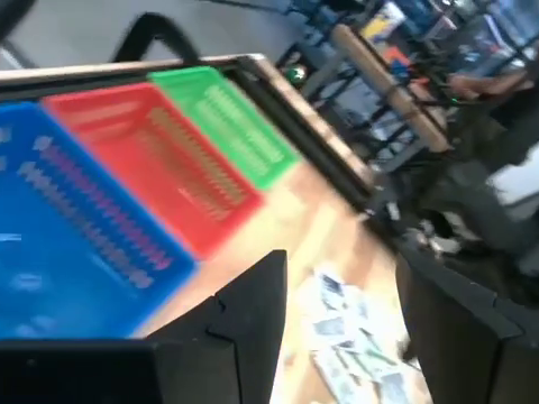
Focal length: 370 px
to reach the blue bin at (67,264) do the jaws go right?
No.
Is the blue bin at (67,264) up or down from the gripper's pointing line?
It's down in the gripper's frame.
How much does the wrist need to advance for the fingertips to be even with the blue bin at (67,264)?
It's 11.6 cm.
